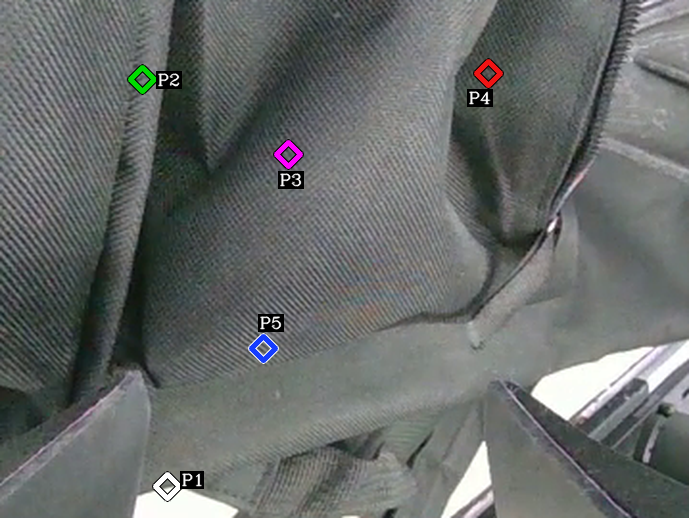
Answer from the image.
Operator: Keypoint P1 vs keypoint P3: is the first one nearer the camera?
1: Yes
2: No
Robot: 2
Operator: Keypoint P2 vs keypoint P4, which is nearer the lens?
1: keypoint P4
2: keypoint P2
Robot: 2
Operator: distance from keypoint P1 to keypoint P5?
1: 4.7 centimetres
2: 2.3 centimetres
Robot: 1
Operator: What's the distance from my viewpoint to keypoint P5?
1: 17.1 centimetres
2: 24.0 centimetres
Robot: 1
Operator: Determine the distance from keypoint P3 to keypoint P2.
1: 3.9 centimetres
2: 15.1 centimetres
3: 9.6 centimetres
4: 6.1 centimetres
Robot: 1
